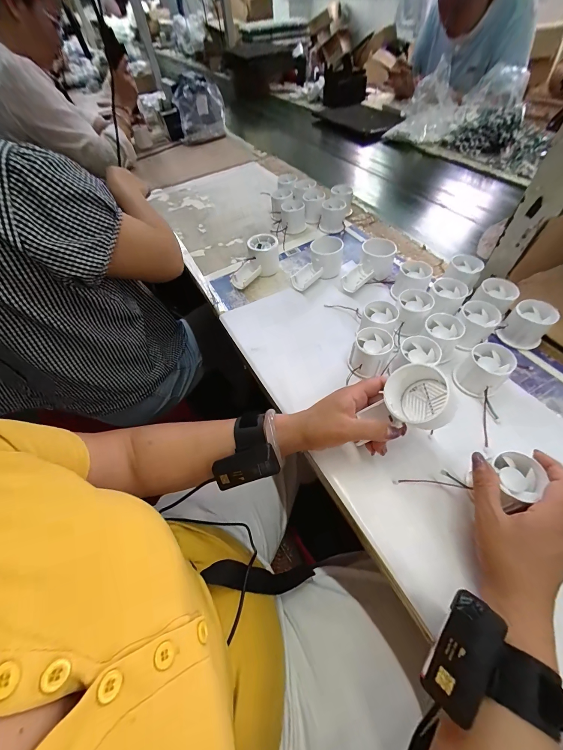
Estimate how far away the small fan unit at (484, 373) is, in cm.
38.4
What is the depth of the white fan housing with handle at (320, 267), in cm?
53.1
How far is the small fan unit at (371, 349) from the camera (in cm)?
41.7
